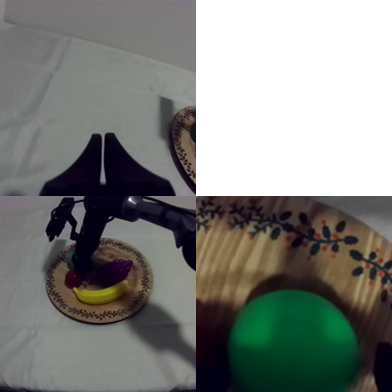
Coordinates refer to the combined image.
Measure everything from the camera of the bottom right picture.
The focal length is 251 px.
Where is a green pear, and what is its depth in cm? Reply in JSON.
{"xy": [294, 349], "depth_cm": 10.0}
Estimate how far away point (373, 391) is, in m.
0.148
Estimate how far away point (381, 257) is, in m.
0.138
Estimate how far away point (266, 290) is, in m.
0.135
